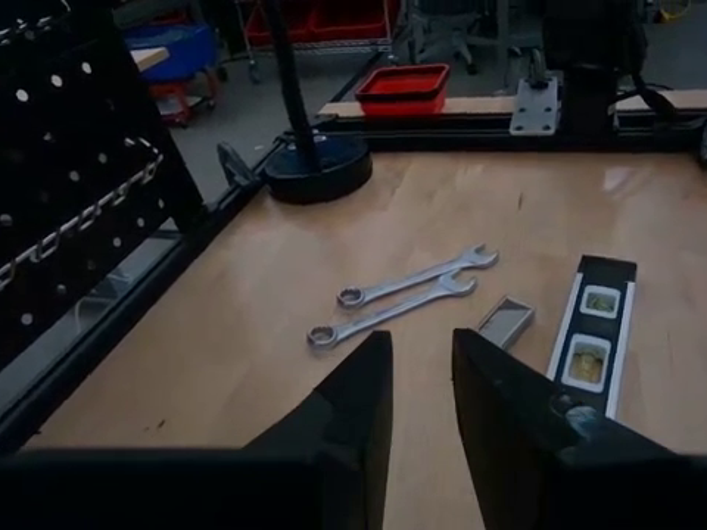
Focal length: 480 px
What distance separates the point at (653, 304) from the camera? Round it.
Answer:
Looks like 33 cm.
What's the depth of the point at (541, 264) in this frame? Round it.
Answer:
39 cm.
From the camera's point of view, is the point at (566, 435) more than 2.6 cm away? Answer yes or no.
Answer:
Yes.
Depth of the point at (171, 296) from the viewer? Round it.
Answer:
Looks like 44 cm.
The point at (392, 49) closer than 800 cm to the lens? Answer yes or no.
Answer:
Yes.
